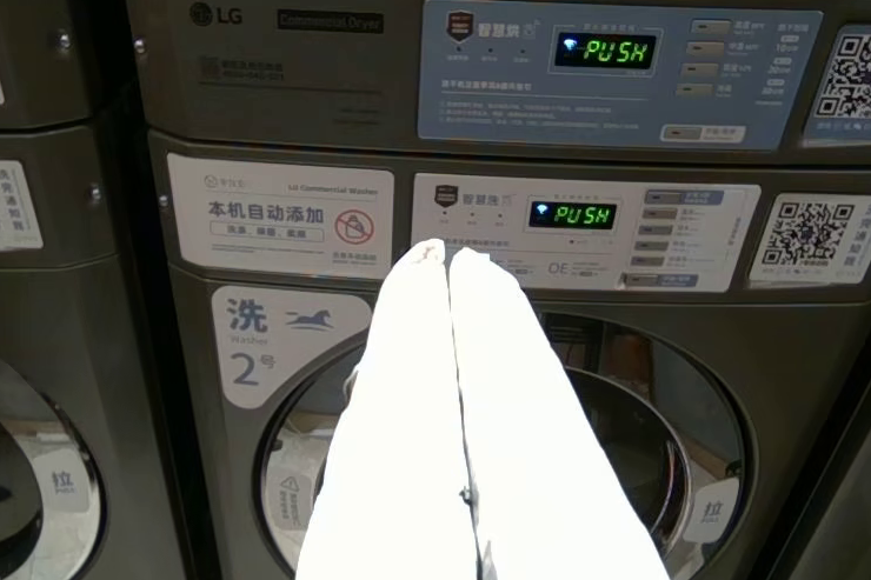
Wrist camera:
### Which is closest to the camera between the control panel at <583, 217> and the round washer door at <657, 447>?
The control panel.

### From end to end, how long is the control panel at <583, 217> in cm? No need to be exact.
~28cm.

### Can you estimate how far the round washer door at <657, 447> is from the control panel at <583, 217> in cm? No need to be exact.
~31cm.

